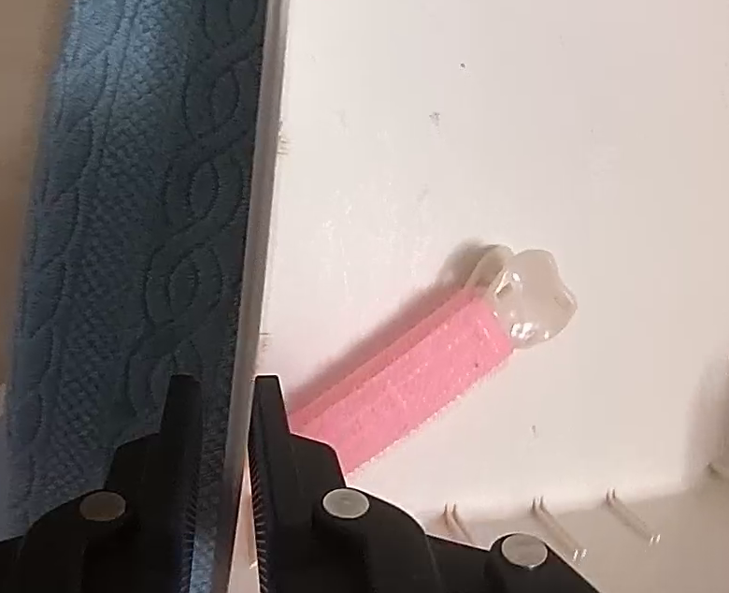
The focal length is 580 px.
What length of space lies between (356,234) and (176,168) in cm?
6.7

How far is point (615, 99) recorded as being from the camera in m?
0.223

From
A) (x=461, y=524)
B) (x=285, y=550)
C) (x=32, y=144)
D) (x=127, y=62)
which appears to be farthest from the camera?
(x=32, y=144)

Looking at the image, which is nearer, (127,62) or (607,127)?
(127,62)

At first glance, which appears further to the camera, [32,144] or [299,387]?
[32,144]

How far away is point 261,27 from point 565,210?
5.38 inches

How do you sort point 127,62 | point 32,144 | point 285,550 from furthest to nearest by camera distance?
1. point 32,144
2. point 127,62
3. point 285,550

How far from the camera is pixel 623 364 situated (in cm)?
23.8

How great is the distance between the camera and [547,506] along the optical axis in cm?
23.5

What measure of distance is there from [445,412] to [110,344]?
0.415 feet

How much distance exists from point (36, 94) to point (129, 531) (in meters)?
0.944

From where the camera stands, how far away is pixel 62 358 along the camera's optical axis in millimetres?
182

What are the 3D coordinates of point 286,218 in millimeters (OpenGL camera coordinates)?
(-27, 27, -195)

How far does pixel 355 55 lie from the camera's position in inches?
7.65

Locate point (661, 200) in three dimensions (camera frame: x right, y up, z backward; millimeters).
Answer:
(137, 39, -234)

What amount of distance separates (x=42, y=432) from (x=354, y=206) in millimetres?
141

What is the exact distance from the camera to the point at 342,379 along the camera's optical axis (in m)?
0.195

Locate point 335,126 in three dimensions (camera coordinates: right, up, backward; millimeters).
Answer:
(-9, 59, -195)

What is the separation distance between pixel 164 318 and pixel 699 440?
269 mm

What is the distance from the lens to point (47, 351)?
0.180 metres

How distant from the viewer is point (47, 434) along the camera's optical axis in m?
0.184

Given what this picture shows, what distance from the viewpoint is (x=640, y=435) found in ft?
0.810

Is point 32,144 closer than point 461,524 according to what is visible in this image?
No
